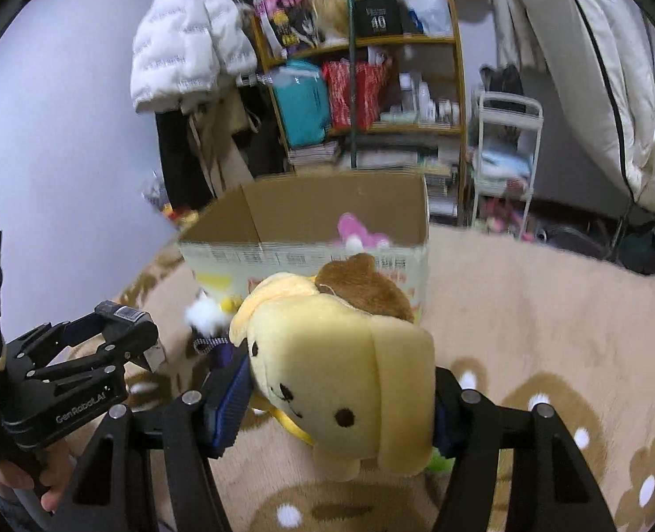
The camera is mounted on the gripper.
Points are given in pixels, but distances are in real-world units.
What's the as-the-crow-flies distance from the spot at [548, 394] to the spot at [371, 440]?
Around 8.9 inches.
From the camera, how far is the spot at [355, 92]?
Close to 29.3 inches.
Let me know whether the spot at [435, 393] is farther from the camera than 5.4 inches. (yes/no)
no
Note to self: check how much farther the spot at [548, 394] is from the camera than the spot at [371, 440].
My estimate is 3.9 inches.
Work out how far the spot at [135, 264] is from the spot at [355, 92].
Around 47.0 inches, point to point.
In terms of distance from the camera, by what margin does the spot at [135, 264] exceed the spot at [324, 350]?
That's about 39.0 inches.
